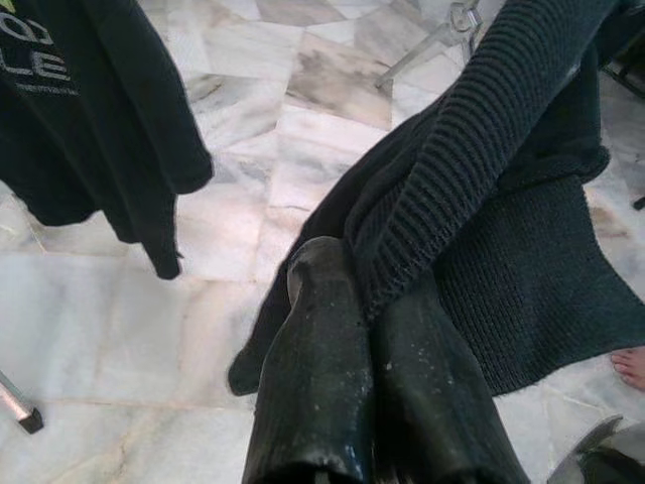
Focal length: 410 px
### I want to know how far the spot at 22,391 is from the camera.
708 millimetres

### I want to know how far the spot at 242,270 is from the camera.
852 millimetres

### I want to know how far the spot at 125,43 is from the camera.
305 millimetres

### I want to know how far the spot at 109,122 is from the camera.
378 millimetres

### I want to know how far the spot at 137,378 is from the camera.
726 millimetres

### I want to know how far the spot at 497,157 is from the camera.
64 millimetres

